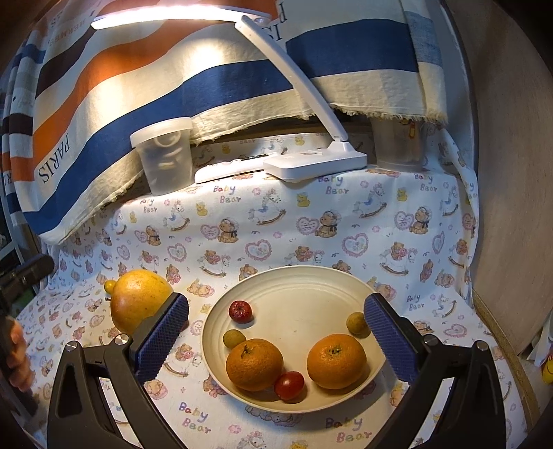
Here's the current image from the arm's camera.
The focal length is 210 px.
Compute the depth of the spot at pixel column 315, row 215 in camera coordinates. 26.0 centimetres.
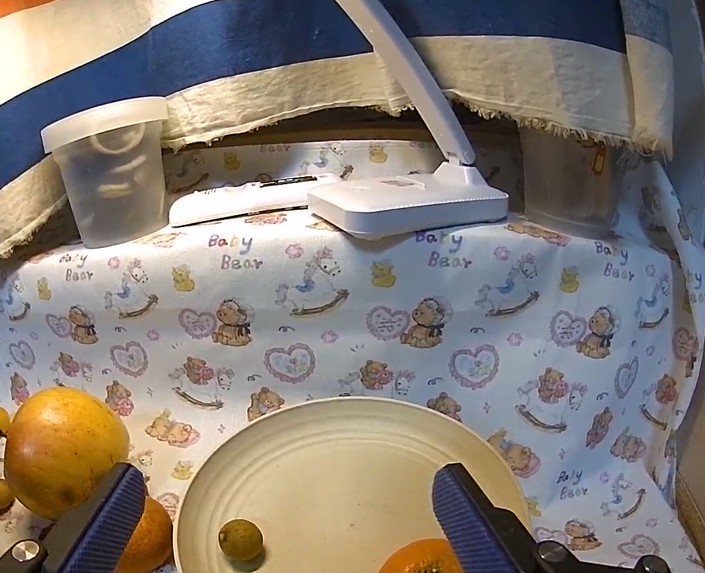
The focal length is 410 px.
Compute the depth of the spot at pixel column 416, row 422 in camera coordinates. 26.3 centimetres.
